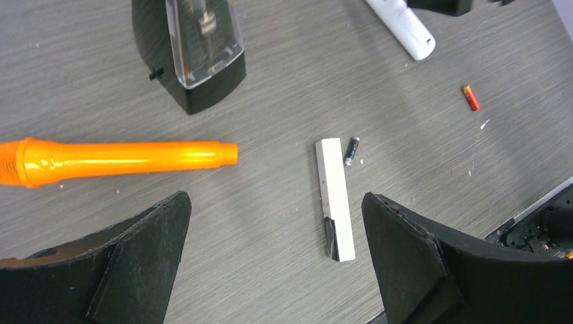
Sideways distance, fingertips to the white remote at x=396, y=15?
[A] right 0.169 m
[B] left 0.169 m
A
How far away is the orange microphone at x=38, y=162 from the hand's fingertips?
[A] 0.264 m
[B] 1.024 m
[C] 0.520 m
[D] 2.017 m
A
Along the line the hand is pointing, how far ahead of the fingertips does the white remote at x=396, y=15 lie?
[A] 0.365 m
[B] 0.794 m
A
